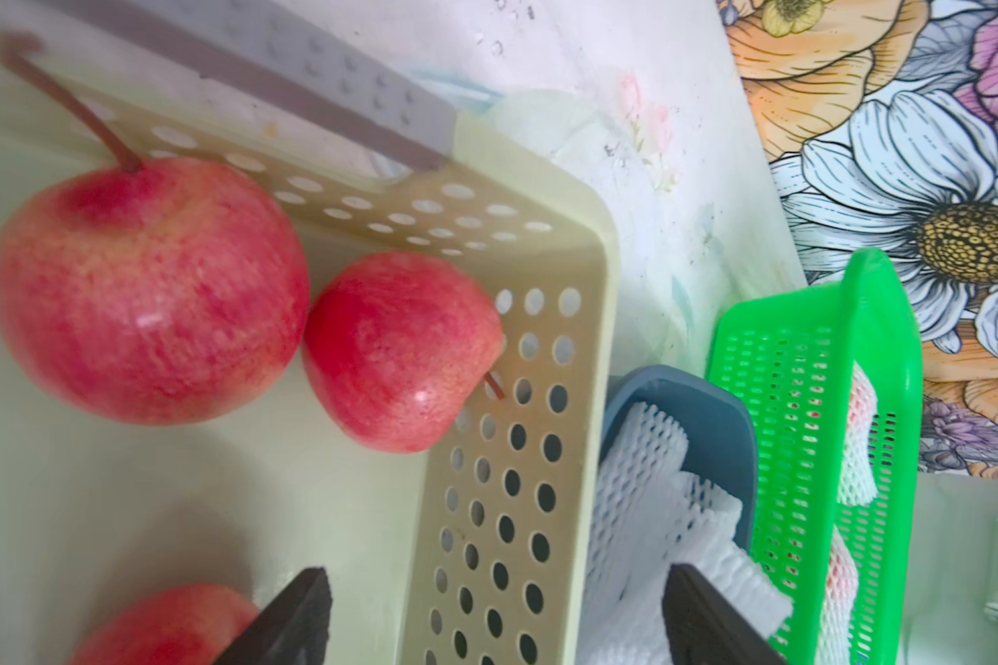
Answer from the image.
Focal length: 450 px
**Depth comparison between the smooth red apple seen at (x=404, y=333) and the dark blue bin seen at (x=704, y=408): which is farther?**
The dark blue bin.

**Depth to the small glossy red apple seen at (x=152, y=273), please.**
92 mm.

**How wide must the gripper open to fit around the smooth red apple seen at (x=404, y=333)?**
51 mm.

